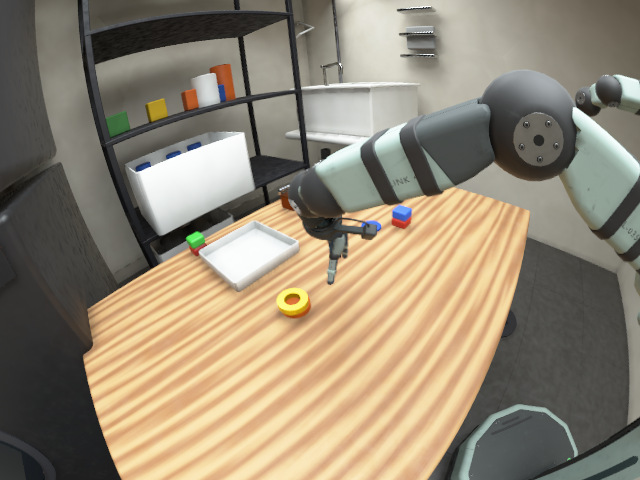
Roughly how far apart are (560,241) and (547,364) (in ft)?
4.303

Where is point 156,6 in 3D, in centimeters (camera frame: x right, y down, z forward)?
(-133.1, -190.0, 132.6)

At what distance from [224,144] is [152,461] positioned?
1.328 meters

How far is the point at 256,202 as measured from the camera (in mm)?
2859

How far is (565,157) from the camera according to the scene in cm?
12.8

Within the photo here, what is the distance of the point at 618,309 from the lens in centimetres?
107.9

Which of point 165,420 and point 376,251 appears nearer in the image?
point 165,420

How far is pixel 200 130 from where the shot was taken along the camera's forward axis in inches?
83.98

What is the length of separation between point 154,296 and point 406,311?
65.4 cm

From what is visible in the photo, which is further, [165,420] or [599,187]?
[165,420]

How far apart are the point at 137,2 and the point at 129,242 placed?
2061mm

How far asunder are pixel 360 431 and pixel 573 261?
2448mm

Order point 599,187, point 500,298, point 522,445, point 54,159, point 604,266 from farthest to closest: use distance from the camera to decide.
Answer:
point 604,266, point 54,159, point 522,445, point 500,298, point 599,187

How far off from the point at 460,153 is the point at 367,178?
0.291 ft

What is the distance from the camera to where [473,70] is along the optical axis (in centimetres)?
164.3

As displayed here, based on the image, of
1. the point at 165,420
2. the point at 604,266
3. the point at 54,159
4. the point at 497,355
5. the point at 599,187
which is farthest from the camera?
the point at 604,266

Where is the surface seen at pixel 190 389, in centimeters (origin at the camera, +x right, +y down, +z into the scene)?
(-24.6, 28.4, 42.1)

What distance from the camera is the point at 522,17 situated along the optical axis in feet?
3.641

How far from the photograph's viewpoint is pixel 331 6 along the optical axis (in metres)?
2.096

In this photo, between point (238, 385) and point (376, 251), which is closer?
point (238, 385)

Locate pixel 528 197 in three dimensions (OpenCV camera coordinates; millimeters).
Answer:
(1776, -362, 1814)

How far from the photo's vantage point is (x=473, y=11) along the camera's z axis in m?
1.343

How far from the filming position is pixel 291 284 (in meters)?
0.656
